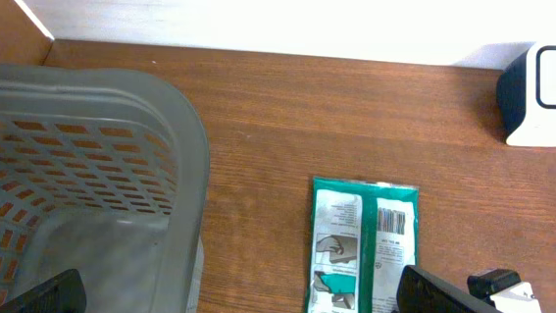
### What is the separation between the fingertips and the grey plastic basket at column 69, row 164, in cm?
28.3

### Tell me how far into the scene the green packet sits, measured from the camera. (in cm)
42.4

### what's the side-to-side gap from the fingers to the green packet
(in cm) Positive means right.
16.3

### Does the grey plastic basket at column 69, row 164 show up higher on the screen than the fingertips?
yes

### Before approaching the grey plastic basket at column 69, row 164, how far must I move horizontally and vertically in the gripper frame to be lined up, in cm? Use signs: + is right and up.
(-17.3, -5.8)

